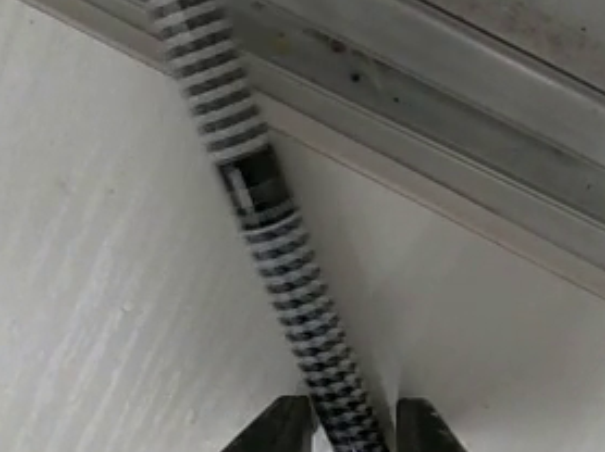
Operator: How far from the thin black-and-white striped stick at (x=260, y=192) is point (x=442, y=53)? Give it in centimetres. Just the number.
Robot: 4.1
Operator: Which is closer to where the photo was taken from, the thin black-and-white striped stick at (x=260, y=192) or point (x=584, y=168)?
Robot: thin black-and-white striped stick at (x=260, y=192)
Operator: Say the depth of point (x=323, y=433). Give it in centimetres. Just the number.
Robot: 15.0
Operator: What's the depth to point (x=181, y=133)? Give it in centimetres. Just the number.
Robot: 13.8
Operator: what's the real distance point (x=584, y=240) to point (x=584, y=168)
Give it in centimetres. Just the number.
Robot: 1.5
